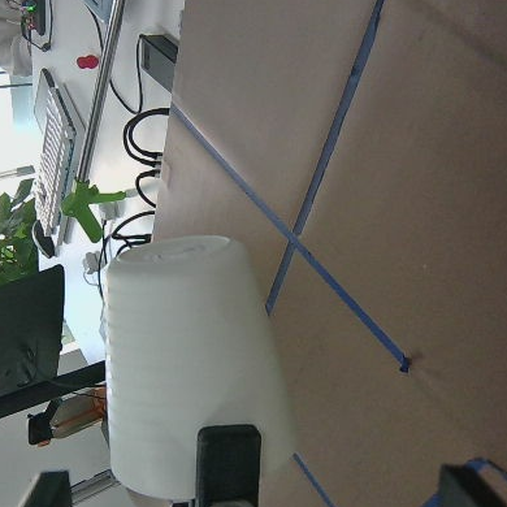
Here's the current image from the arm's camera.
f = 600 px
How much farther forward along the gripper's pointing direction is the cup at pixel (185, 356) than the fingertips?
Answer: Approximately 54 millimetres
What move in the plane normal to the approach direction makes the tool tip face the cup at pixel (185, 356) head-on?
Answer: Left by 20 millimetres, up by 19 millimetres
